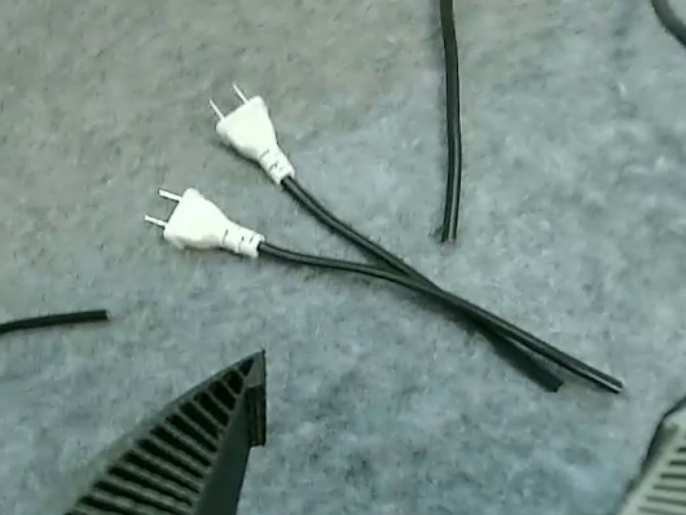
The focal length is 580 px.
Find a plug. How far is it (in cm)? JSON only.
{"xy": [196, 224], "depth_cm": 23.1}
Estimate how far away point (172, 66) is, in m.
0.292
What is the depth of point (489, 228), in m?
0.209
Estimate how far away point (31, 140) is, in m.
0.297
